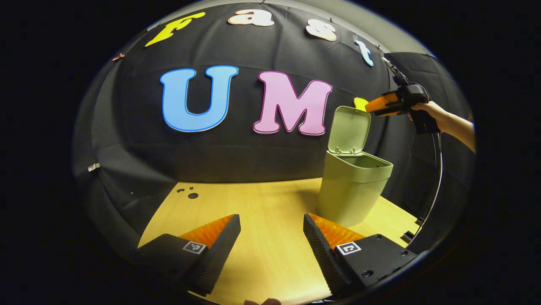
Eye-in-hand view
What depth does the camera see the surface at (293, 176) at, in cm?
71.0 centimeters
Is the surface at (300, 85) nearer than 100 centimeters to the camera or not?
Yes
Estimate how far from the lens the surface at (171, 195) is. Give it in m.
0.468 meters
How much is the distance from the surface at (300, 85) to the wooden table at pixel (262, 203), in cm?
58.6 centimeters
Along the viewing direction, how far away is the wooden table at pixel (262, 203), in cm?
52.6 centimeters
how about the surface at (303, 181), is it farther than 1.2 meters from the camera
No
